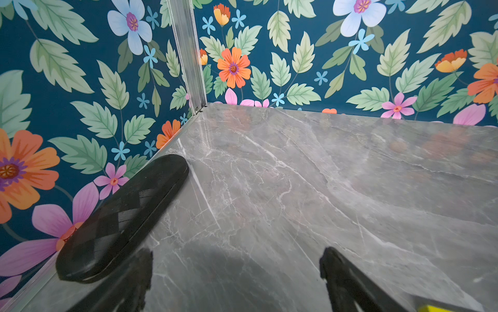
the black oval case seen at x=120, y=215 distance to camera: 0.181 meters
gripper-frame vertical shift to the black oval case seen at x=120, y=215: Down: 0.044 meters
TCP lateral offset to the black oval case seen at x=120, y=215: Left: 0.124 meters
